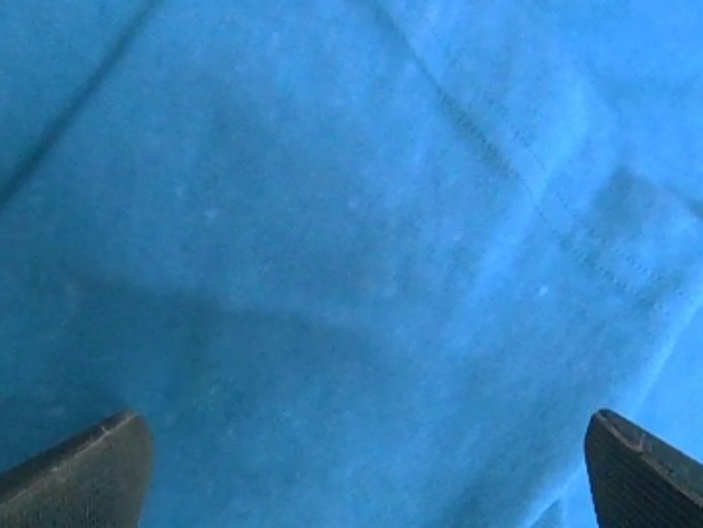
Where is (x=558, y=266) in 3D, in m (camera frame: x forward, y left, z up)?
(0.193, -0.052, -0.001)

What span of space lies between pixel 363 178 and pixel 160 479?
0.246 feet

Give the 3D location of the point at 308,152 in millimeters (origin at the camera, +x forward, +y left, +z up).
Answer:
(157, 8, 22)

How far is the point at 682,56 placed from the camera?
0.199m

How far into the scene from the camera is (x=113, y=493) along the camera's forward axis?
0.429ft

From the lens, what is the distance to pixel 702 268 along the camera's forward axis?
21.4cm

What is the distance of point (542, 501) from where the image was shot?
196 millimetres

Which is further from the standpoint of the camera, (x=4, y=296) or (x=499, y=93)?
(x=499, y=93)

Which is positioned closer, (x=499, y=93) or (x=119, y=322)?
(x=119, y=322)

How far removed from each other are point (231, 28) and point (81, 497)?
3.38 inches

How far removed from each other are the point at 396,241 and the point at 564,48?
6.1cm

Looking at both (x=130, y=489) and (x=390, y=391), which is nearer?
(x=130, y=489)

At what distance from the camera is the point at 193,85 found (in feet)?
0.478

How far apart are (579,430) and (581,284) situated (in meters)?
0.040

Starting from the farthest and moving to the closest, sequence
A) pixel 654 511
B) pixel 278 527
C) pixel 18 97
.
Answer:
pixel 278 527 → pixel 18 97 → pixel 654 511

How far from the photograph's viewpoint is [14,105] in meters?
0.135

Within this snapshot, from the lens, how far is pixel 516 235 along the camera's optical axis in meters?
0.185

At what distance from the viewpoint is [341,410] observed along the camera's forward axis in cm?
17.3

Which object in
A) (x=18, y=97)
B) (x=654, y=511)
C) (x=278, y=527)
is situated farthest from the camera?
(x=278, y=527)

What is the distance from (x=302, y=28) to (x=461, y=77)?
37mm

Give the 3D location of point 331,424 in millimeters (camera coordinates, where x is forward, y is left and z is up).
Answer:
(173, 4, -36)

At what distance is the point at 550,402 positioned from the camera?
0.643ft

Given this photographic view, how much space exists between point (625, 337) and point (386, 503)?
0.259 ft
